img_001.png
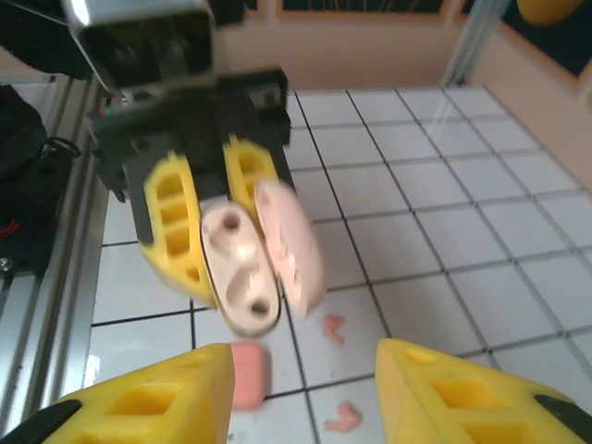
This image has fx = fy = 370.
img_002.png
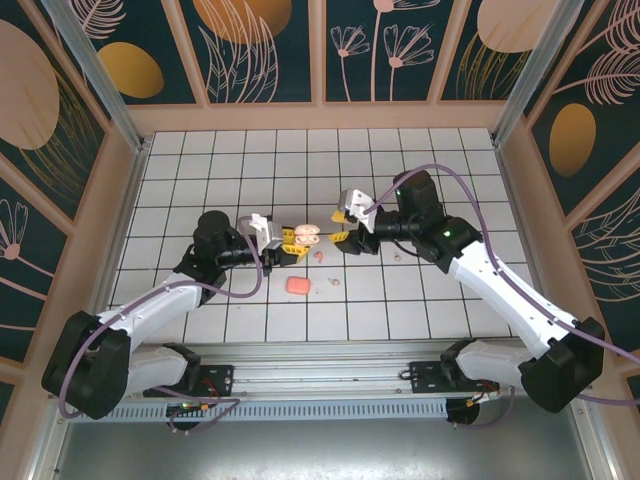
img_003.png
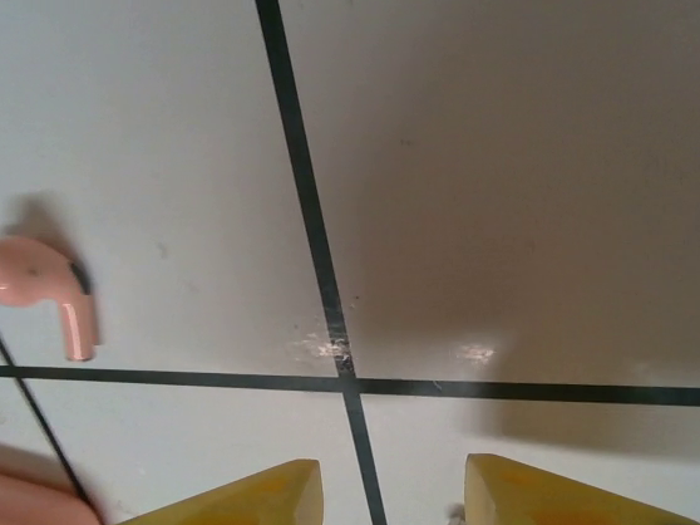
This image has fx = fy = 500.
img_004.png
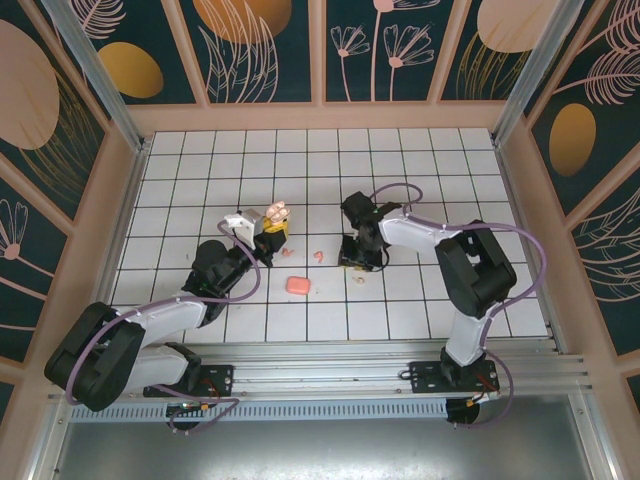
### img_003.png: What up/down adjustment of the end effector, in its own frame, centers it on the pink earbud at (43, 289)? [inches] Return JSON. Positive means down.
{"down_in": -1.1}

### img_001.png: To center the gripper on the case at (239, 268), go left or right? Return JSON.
{"estimate": "left"}

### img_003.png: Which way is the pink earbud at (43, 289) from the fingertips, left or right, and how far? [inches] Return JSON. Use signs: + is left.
{"left_in": 3.0}

